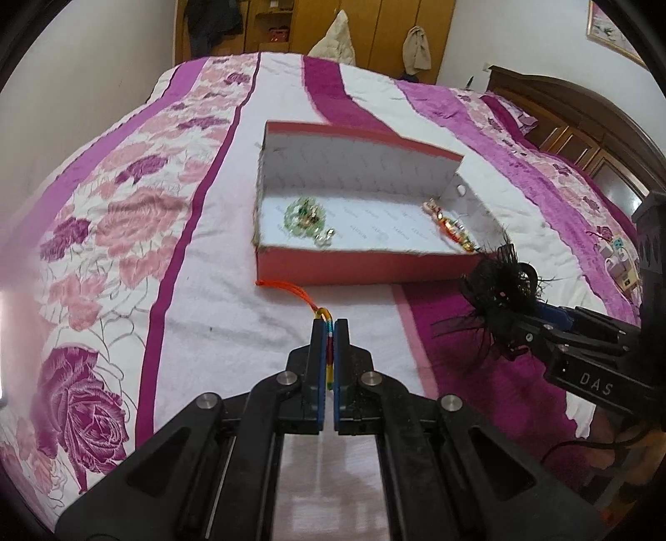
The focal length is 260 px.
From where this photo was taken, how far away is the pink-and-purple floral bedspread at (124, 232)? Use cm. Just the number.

21.6

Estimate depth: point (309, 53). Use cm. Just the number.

171.7

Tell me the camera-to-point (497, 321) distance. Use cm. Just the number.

14.2

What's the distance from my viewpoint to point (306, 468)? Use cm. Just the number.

12.7

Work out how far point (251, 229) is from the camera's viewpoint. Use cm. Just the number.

25.0

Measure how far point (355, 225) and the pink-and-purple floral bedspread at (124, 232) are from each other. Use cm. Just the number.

26.7

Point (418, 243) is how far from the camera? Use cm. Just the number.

28.2

